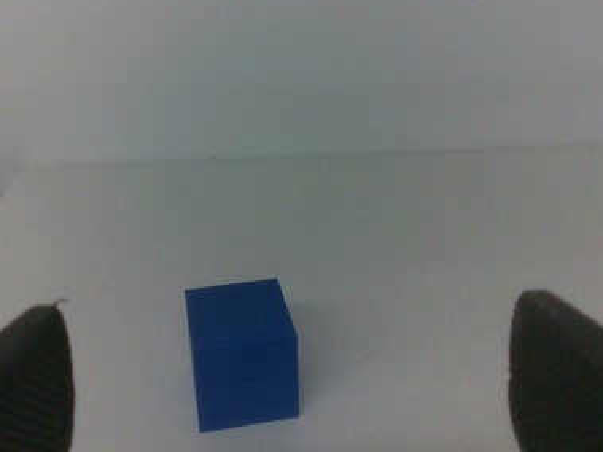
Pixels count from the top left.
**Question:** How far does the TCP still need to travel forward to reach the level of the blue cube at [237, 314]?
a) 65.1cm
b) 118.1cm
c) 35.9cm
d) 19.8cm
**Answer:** d

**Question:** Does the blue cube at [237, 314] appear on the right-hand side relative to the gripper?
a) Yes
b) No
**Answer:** b

